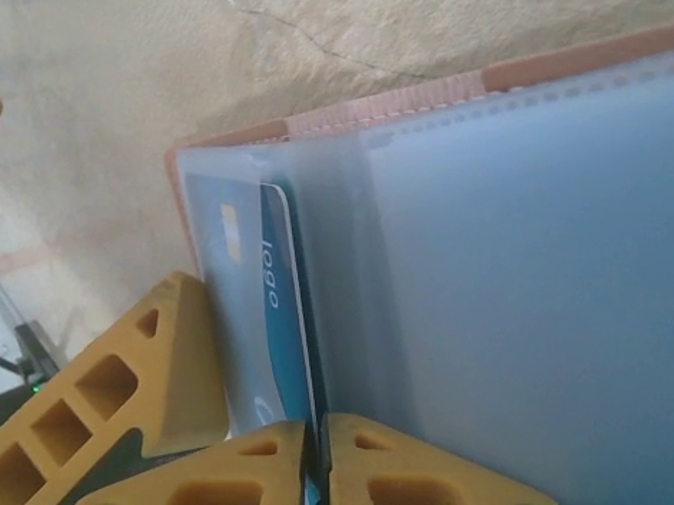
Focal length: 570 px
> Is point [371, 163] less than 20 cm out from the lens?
yes
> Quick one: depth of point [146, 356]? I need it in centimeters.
11.4 cm
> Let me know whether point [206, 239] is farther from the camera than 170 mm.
no
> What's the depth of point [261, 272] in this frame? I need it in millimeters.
103 mm
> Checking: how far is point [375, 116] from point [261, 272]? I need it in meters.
0.036 m
